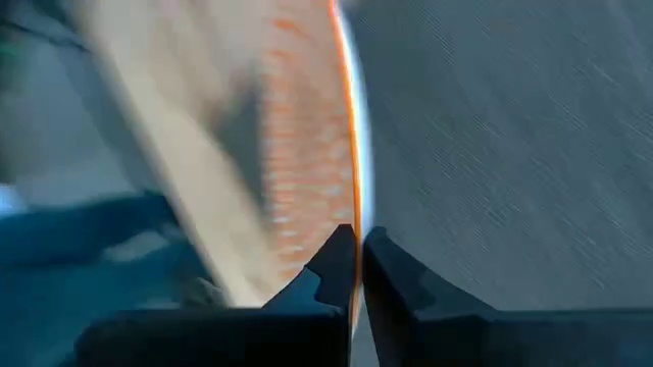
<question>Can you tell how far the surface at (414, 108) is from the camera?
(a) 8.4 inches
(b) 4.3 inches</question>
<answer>(a)</answer>
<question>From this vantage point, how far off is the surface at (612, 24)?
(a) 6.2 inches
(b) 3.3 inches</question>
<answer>(a)</answer>
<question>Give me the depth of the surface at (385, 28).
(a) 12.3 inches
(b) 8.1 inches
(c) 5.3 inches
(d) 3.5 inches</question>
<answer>(b)</answer>
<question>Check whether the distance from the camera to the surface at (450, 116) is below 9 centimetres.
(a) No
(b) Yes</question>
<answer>(a)</answer>
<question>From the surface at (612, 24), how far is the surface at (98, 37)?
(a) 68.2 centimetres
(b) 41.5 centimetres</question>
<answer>(b)</answer>
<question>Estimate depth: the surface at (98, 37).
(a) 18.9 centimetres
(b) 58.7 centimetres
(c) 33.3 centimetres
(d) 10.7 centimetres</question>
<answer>(c)</answer>
